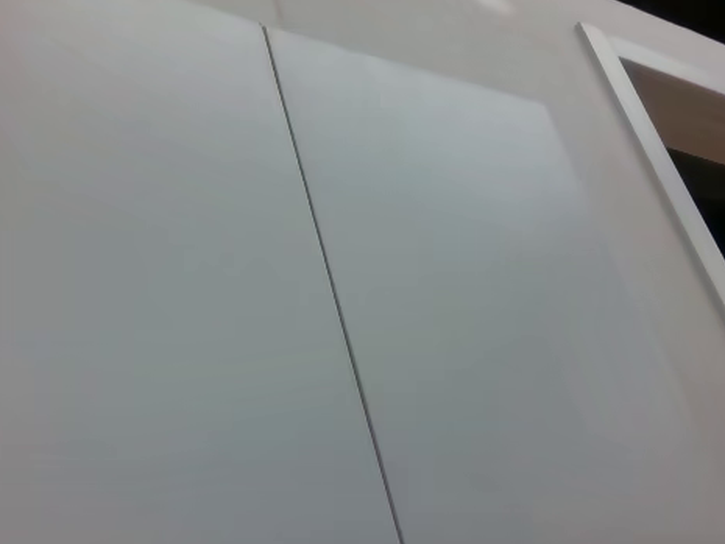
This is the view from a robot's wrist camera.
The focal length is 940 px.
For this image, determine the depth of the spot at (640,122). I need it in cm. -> The camera is 138.6 cm from the spot at (640,122).
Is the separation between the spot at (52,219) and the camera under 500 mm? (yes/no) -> no
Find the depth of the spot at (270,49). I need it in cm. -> 94.8 cm.
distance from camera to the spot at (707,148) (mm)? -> Roughly 1773 mm.
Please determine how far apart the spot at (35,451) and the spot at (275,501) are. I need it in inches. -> 6.4 in
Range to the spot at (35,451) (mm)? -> Approximately 558 mm.
